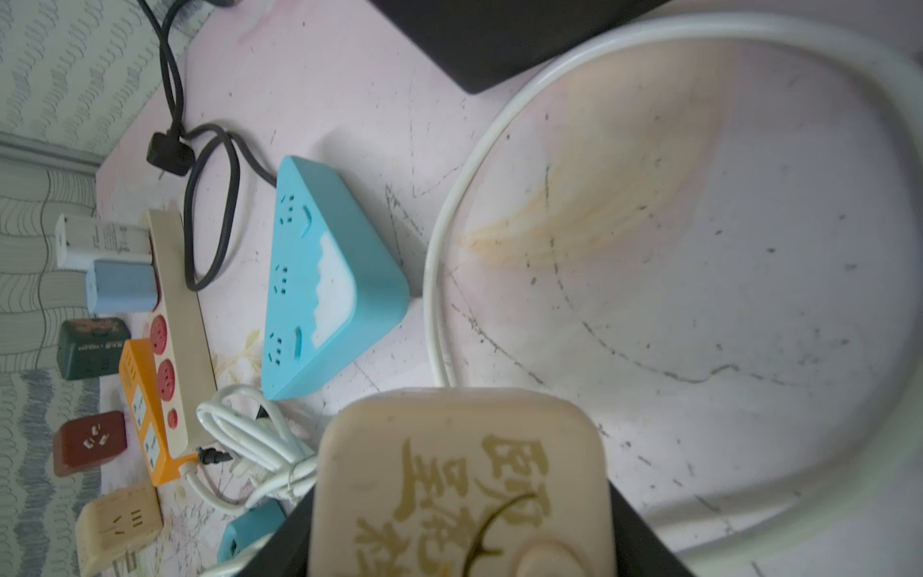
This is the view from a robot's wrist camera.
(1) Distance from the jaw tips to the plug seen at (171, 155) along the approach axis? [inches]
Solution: 11.7 inches
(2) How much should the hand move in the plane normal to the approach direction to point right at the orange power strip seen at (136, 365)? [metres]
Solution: Left 0.356 metres and down 0.148 metres
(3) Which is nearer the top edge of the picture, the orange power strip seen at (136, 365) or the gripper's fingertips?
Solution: The orange power strip seen at (136, 365)
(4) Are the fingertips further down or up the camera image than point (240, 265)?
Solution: Down
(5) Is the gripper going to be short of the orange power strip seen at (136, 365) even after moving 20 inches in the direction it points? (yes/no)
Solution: No
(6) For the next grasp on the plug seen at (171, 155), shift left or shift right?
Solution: Left
